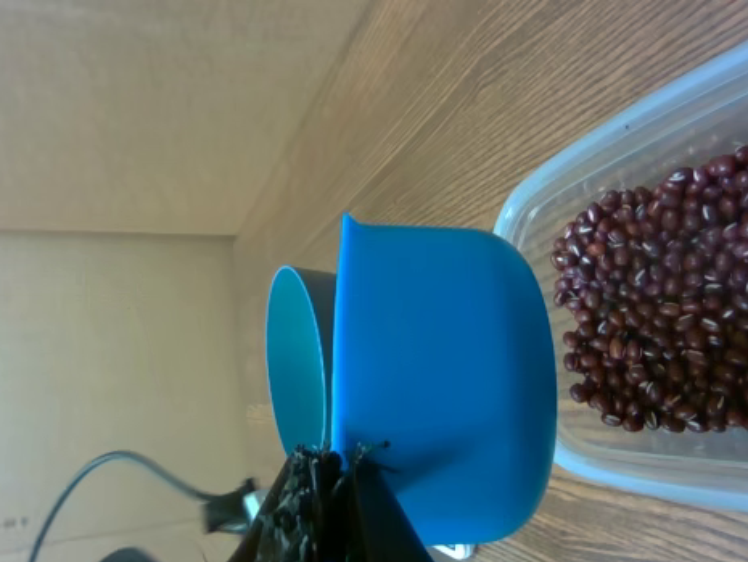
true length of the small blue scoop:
6.8 cm
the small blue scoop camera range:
10.0 cm
